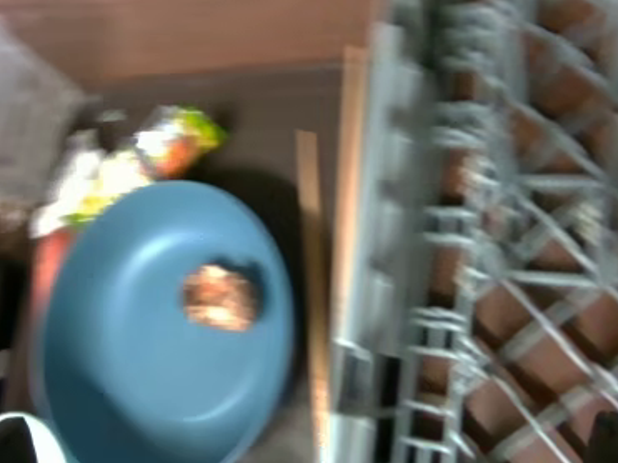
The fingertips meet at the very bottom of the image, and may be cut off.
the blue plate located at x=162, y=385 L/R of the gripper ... Left.
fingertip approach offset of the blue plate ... 25 centimetres.
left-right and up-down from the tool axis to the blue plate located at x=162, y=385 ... Left by 11 centimetres; down by 17 centimetres.
